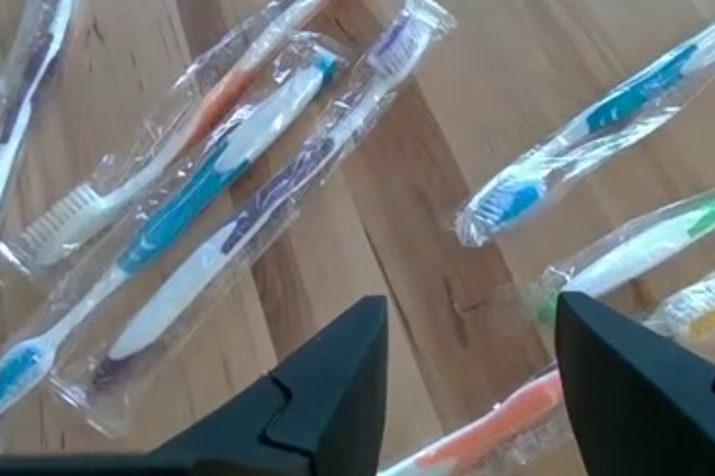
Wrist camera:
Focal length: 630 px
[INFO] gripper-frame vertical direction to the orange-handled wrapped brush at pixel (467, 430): down
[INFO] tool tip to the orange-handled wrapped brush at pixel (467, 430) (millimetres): 106
